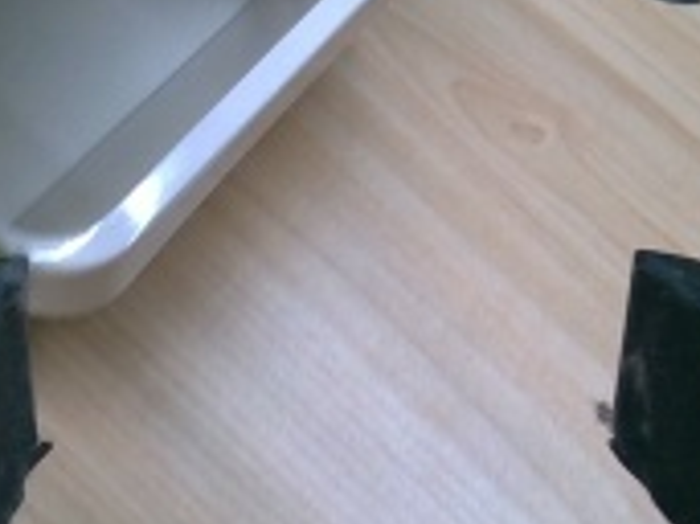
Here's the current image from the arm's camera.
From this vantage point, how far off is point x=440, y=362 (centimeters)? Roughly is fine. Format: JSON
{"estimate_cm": 21}
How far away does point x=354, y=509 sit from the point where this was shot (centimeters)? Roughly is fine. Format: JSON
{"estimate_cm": 19}
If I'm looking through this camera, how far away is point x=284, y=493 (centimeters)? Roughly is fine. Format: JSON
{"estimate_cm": 19}
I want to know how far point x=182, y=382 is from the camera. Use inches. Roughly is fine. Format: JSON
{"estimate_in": 8}
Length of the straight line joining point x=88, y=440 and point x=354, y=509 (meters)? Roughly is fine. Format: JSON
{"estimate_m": 0.06}
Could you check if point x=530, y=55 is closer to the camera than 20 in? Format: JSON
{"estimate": true}
